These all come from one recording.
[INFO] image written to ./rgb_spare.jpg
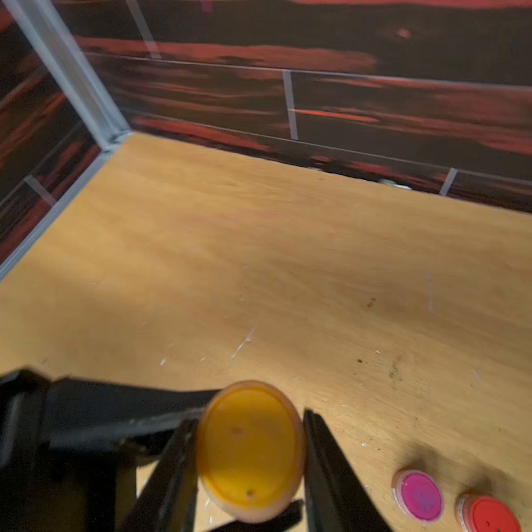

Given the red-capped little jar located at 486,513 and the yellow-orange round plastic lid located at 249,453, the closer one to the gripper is the yellow-orange round plastic lid.
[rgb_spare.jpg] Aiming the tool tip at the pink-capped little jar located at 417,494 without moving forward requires 14 cm right and 18 cm down.
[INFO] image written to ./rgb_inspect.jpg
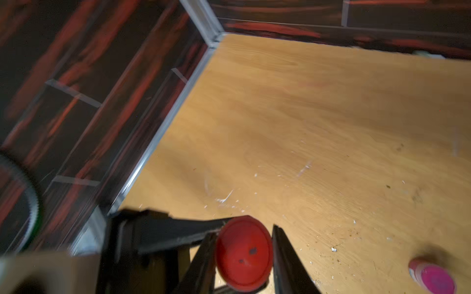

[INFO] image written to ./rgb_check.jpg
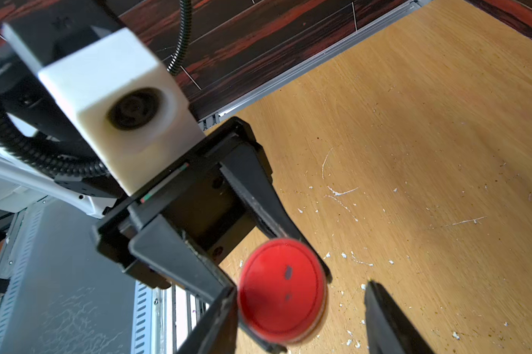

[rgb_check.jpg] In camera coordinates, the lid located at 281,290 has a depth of 9 cm.
